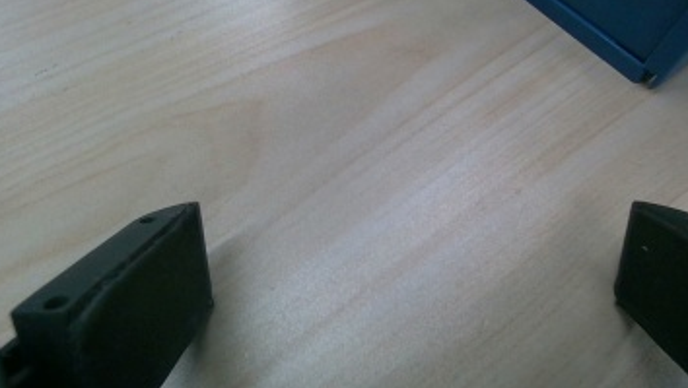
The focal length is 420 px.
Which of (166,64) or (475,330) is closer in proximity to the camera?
(475,330)

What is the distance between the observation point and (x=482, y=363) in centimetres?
8.9

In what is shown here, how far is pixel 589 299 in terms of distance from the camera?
0.304ft

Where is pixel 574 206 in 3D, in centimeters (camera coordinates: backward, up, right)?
(-10.3, -0.3, 5.8)

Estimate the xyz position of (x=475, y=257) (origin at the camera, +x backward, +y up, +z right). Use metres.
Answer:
(-0.099, -0.015, 0.031)

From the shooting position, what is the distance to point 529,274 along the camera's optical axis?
0.315 feet

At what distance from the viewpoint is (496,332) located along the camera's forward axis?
3.59 inches

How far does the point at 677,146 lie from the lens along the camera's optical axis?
0.354 feet

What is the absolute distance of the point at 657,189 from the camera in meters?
0.103

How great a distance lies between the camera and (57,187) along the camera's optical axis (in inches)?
4.53

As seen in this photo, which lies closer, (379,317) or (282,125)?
(379,317)

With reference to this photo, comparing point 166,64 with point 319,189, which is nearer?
point 319,189

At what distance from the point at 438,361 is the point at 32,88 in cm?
13.8

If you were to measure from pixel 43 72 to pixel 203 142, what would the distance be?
0.060 metres

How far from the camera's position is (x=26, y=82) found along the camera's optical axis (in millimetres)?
132

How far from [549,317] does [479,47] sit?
8.1cm

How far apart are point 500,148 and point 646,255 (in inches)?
1.85

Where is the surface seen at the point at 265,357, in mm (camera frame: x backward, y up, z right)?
(-93, -36, -17)

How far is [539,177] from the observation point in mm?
107

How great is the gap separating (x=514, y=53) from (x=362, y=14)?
0.050 meters
